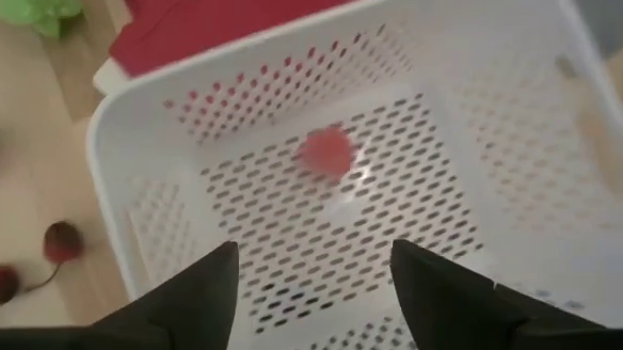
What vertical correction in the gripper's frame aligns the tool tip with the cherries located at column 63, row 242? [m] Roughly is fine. 0.04 meters down
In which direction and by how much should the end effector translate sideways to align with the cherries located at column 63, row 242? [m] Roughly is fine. 0.13 meters to the left
